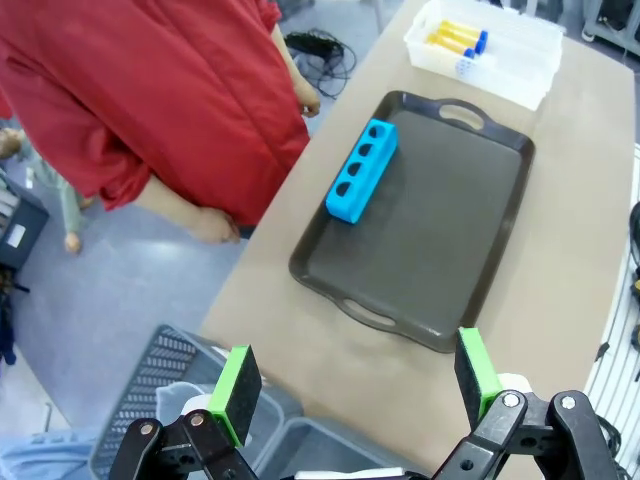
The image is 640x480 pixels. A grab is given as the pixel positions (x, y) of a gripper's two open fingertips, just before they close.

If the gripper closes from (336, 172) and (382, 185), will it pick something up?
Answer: Yes

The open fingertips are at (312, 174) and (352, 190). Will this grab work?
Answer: No

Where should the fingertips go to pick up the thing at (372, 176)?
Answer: [[347, 150], [389, 174]]

